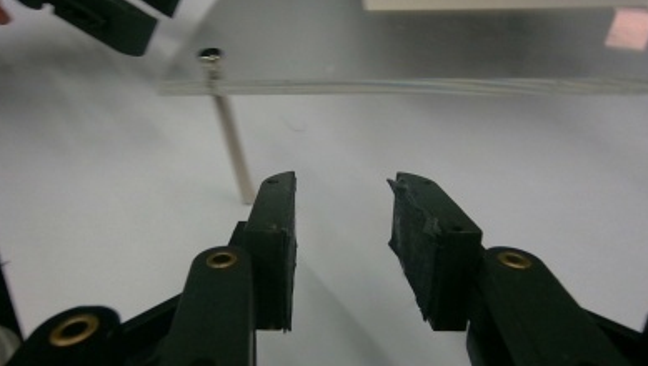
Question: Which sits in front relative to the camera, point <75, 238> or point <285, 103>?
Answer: Closer: point <75, 238>

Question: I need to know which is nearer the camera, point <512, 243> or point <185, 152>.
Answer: Should be point <512, 243>.

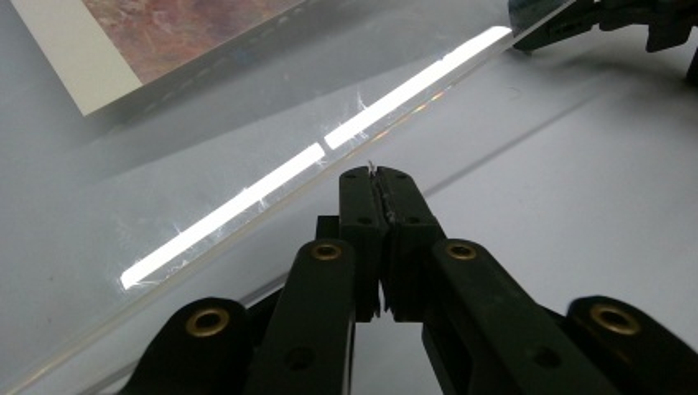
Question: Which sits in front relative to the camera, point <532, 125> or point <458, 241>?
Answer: Closer: point <458, 241>

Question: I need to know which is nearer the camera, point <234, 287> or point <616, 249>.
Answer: Should be point <234, 287>.

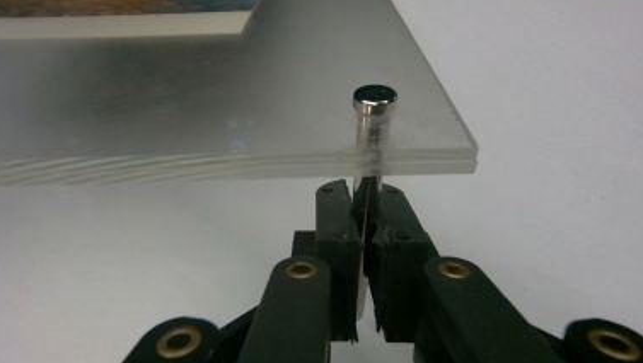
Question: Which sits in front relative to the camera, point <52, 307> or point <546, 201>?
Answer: Closer: point <52, 307>

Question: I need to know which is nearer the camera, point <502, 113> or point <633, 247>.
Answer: Should be point <633, 247>.

